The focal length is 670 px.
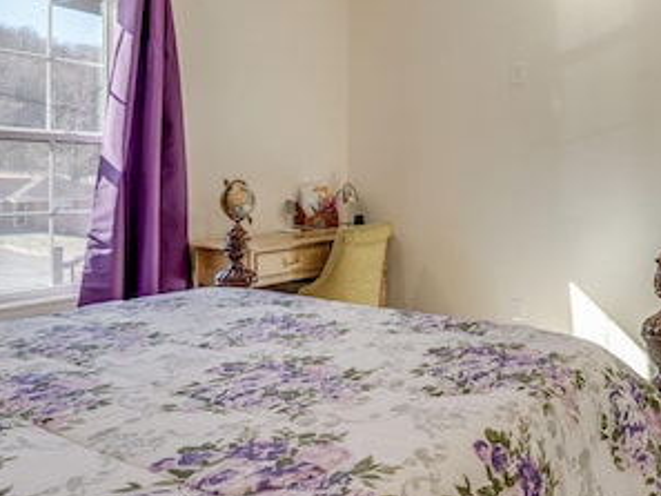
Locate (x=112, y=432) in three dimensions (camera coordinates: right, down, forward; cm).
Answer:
(-31, 27, 111)

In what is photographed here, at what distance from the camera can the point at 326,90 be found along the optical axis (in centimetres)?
427

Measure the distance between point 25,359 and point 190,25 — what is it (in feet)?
7.69

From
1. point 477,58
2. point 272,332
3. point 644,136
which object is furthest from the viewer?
point 477,58

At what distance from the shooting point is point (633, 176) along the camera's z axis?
10.4 feet

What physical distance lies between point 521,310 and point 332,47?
6.70ft

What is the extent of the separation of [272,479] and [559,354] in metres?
0.71

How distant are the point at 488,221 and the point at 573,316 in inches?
28.6

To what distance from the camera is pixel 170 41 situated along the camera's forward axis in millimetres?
3261

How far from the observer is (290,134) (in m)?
4.06

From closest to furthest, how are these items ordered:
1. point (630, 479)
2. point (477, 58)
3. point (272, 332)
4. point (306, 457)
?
1. point (306, 457)
2. point (630, 479)
3. point (272, 332)
4. point (477, 58)

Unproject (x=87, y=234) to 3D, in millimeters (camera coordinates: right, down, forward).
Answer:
(-1043, -76, 3260)

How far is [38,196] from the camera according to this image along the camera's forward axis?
10.4ft

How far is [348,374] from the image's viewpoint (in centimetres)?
134

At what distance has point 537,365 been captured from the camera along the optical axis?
130 centimetres

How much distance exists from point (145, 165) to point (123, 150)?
112 millimetres

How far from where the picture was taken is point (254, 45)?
3811 mm

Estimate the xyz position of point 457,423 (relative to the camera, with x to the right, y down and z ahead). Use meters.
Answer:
(0.20, 0.27, 1.05)

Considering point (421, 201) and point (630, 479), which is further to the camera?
point (421, 201)

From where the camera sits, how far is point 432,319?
5.86 feet

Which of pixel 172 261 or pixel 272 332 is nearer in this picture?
pixel 272 332

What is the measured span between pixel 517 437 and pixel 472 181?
2915mm
